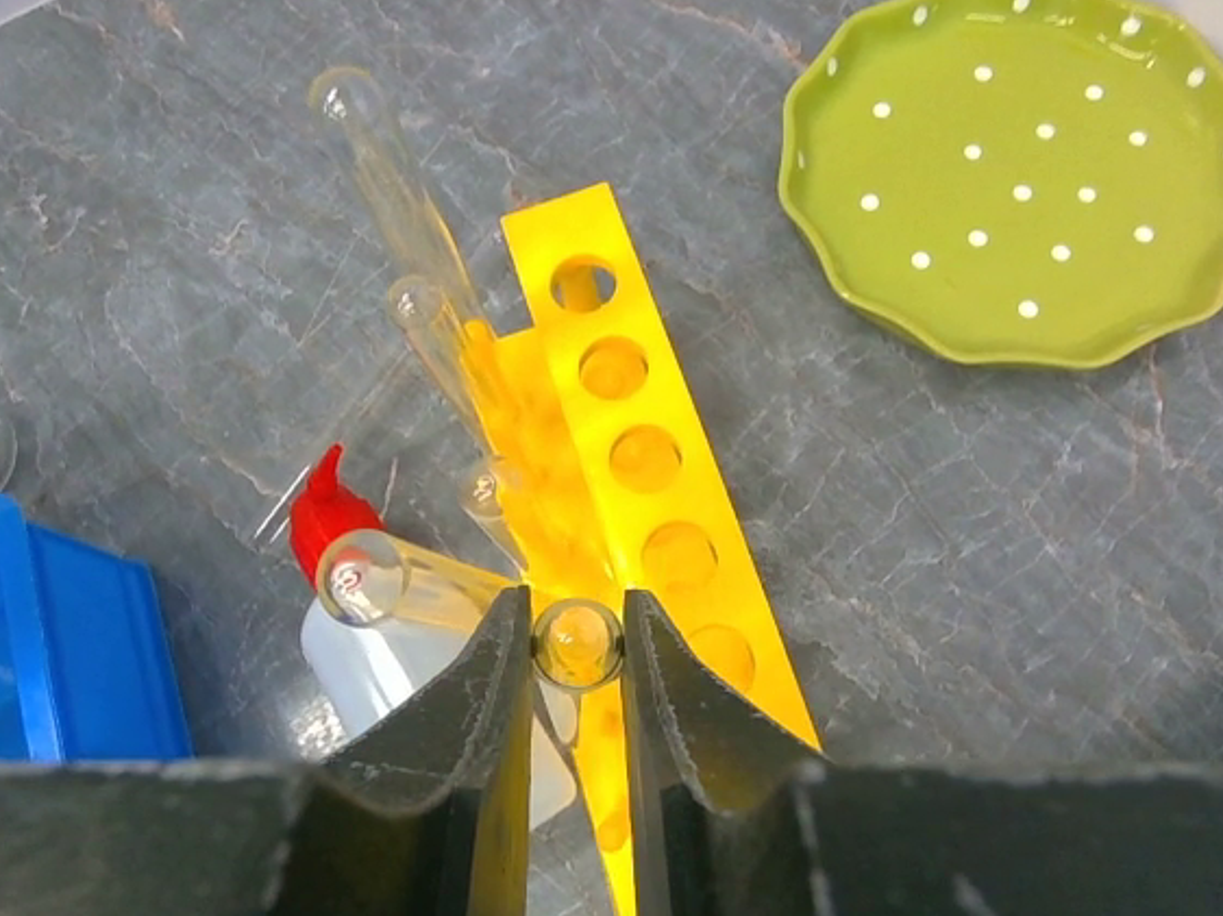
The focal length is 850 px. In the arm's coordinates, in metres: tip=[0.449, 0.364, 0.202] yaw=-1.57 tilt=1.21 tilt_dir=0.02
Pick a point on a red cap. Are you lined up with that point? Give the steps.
Red cap: pixel (327, 510)
Where the gripper would land if lowered vertically: (581, 614)
Gap right in the picture ≈ -0.104 m
Gap up in the picture ≈ 0.070 m
Picture right, in the arm's axes = (cos(yaw), sin(yaw)) = (cos(-1.57), sin(-1.57)) = (0.001, -1.000)
Picture up, in the arm's axes = (-sin(yaw), cos(yaw)) = (1.000, 0.001)
Move = gap right · picture right + gap up · picture up = -0.104 · (0.001, -1.000) + 0.070 · (1.000, 0.001) = (0.070, 0.104) m
New position = tip + move = (0.449, 0.364) + (0.070, 0.104) = (0.519, 0.468) m
Length of the move = √(0.070² + 0.104²) = 0.125 m
Lined up (within 0.02 m)? 0.125 ≥ 0.02, so no
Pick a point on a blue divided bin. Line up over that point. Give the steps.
Blue divided bin: pixel (33, 636)
Where the gripper would land if lowered vertically: (581, 614)
Gap right in the picture ≈ -0.180 m
Gap up in the picture ≈ 0.019 m, after correcting for the viewing angle (in raw pixels, the point is below the landing spot)
Picture right, in the arm's axes = (cos(yaw), sin(yaw)) = (cos(-1.57), sin(-1.57)) = (0.001, -1.000)
Picture up, in the arm's axes = (-sin(yaw), cos(yaw)) = (1.000, 0.001)
Move = gap right · picture right + gap up · picture up = -0.180 · (0.001, -1.000) + 0.019 · (1.000, 0.001) = (0.019, 0.180) m
New position = tip + move = (0.449, 0.364) + (0.019, 0.180) = (0.468, 0.544) m
Length of the move = √(0.019² + 0.180²) = 0.181 m
Lined up already (within 0.02 m)? 0.181 ≥ 0.02, so no
